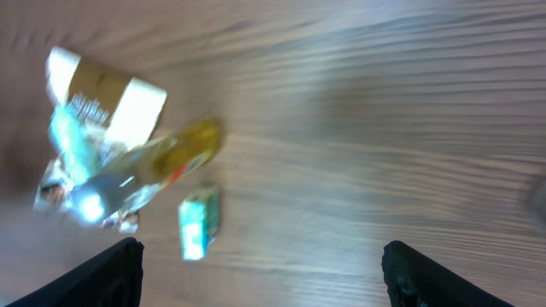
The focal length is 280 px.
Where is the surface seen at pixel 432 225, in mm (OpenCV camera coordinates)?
(169, 76, 286)

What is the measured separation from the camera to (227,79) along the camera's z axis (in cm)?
30.4

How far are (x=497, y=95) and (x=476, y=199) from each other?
0.326 feet

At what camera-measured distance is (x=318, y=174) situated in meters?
0.307

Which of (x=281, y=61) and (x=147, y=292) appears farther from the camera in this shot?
(x=147, y=292)

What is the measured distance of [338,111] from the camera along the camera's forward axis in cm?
27.9

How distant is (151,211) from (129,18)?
0.254 meters

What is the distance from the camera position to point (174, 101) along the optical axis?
0.332 metres

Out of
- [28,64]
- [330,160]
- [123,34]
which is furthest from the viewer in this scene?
[28,64]

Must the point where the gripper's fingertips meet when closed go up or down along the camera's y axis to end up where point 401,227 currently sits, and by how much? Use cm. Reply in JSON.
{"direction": "down", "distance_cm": 4.6}

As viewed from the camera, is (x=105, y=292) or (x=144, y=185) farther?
(x=144, y=185)

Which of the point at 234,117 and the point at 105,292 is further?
the point at 234,117

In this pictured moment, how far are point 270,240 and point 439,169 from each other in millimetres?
209

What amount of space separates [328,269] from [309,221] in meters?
0.070

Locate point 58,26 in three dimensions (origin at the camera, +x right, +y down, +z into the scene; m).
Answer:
(-0.269, -0.161, 0.348)

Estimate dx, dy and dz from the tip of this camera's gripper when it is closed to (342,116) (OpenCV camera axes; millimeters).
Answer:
(73, -71, 185)

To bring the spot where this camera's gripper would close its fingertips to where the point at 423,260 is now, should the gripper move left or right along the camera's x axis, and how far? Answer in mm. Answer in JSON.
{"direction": "right", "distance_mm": 42}

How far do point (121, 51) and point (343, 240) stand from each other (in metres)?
0.347

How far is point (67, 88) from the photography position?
0.331m

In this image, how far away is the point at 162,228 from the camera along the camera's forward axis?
0.404 metres

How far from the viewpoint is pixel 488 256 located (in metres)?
0.279

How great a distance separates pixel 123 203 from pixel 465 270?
0.338m

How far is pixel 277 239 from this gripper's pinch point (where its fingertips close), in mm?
265

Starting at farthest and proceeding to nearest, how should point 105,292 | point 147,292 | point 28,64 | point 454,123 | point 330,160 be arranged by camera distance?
point 147,292
point 28,64
point 330,160
point 454,123
point 105,292

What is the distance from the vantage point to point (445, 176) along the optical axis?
26.8cm

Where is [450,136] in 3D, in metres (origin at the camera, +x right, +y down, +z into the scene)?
(0.168, -0.015, 0.256)

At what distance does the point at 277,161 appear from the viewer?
316mm
